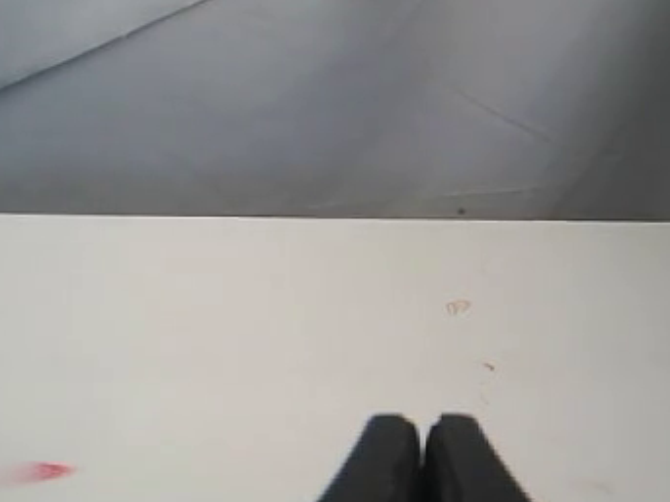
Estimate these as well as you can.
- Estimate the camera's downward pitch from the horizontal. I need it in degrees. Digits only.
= 26
